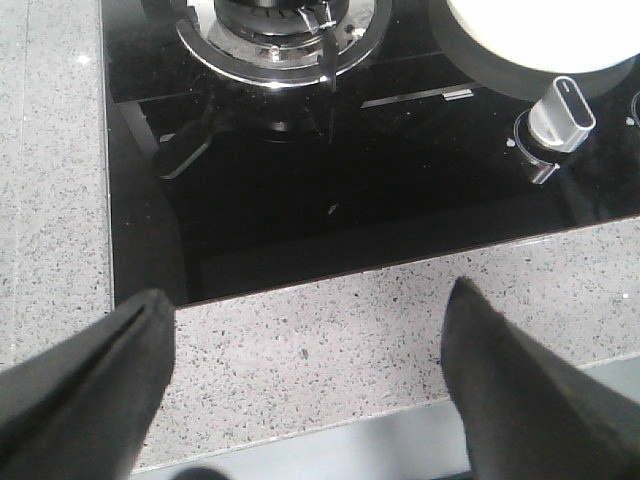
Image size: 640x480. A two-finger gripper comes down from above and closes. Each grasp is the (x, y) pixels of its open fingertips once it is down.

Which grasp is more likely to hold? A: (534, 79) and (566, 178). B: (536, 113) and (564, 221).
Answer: A

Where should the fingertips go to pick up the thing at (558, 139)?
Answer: [[510, 106], [599, 145]]

